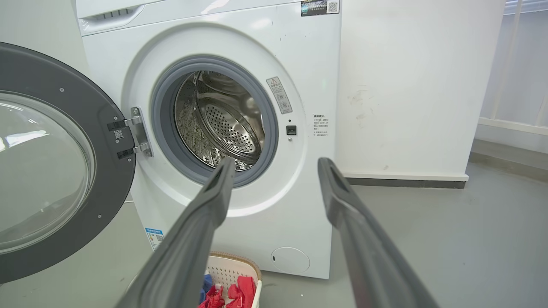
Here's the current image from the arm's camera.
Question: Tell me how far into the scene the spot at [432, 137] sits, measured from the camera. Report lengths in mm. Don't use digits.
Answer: nine hundred sixty-six millimetres

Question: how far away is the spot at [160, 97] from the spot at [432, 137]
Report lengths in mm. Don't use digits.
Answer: one thousand one hundred eighteen millimetres

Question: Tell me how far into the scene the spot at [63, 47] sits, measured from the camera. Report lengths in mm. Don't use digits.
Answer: one thousand eight millimetres

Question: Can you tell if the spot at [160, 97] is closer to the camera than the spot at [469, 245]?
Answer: yes

